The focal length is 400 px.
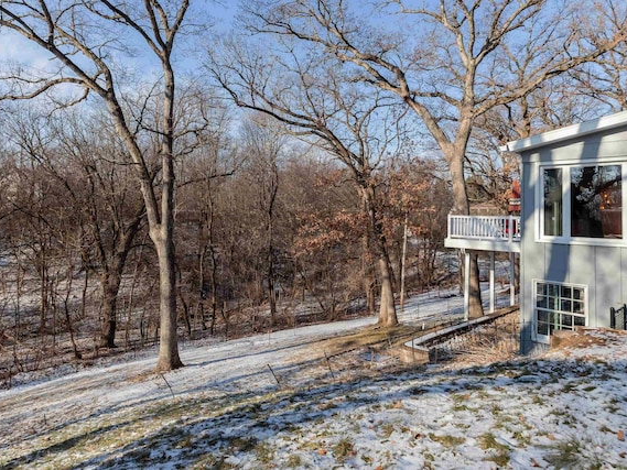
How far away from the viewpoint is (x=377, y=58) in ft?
45.1

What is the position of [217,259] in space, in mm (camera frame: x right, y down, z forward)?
(-5005, 1266, 21026)

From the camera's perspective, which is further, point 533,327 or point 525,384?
point 533,327

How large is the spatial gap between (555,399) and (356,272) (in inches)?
667

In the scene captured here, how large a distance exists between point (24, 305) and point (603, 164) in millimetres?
19241

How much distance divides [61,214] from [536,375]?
16.1 meters

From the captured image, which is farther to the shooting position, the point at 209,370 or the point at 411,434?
the point at 209,370

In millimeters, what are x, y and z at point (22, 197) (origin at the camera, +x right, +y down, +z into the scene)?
(-10868, -1399, 15017)

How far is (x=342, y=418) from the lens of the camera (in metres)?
3.70

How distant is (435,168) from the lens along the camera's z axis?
1985cm

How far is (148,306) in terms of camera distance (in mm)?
17205

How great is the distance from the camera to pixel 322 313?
19939 millimetres

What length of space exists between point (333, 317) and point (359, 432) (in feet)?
50.9

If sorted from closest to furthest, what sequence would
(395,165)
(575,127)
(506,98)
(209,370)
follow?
(575,127)
(209,370)
(506,98)
(395,165)

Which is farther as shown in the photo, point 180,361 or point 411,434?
point 180,361

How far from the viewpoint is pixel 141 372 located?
31.0 feet

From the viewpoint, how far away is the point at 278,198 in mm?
22976

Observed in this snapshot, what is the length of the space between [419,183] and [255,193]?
10.6m

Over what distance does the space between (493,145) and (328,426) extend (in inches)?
779

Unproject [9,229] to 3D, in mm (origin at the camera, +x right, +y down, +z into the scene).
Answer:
(-11208, -202, 14813)

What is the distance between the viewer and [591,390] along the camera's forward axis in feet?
12.4

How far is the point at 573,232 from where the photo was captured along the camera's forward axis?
24.5 feet

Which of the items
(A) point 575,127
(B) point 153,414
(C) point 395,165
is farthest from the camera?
(C) point 395,165
